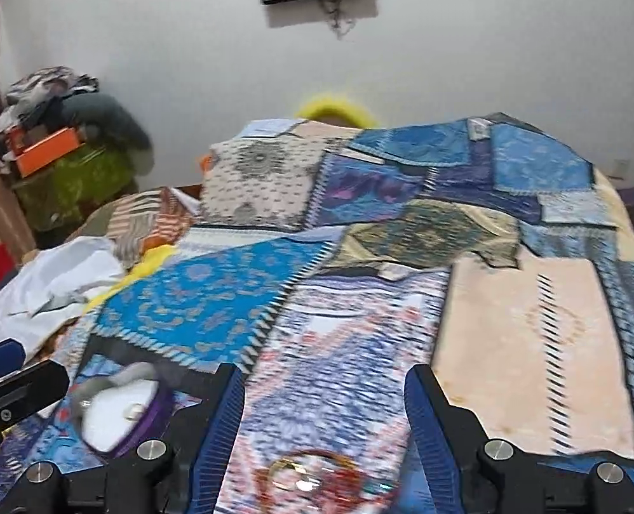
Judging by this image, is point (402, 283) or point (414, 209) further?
point (414, 209)

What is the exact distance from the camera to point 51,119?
4.235 ft

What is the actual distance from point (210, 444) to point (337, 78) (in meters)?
1.51

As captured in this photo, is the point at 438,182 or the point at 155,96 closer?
the point at 438,182

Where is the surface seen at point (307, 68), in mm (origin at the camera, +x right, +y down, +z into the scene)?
(-36, -733, 1399)

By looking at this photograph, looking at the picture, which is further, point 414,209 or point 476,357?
point 414,209

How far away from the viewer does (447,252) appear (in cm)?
45.3

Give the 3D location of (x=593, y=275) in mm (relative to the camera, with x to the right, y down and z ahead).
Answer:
(295, 15, 344)

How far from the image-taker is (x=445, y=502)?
0.07 m

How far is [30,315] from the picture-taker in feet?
2.23

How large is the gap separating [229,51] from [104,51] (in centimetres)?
65.6

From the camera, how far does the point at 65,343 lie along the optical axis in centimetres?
41.3

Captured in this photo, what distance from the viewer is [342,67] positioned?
137.2cm

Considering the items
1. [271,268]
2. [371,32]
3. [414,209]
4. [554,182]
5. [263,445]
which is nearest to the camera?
[263,445]

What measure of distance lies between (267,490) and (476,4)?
151.1cm

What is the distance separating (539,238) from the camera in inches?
17.84

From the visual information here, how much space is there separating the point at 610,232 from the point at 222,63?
1.48m

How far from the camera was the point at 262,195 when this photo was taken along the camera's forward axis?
683mm

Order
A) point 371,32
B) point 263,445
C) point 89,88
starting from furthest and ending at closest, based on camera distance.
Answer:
1. point 89,88
2. point 371,32
3. point 263,445

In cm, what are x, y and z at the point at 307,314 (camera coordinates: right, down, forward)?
(-0.9, 5.6, 38.5)

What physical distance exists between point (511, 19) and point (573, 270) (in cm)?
123.1

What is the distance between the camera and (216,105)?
5.088 feet

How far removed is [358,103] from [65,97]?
124.9cm
